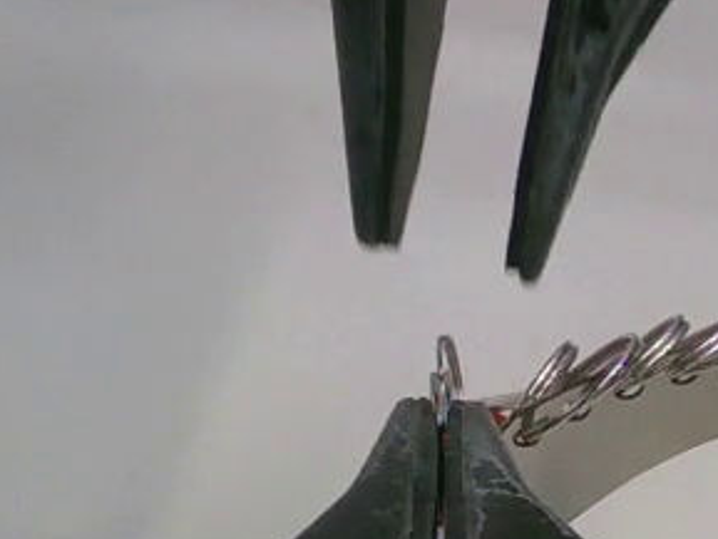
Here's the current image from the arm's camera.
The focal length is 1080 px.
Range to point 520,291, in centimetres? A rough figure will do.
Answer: 34 cm
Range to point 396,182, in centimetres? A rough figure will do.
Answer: 14 cm
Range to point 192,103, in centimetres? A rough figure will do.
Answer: 43 cm
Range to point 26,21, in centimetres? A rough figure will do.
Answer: 47 cm
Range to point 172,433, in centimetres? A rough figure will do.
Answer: 31 cm
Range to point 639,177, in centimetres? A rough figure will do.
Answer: 38 cm
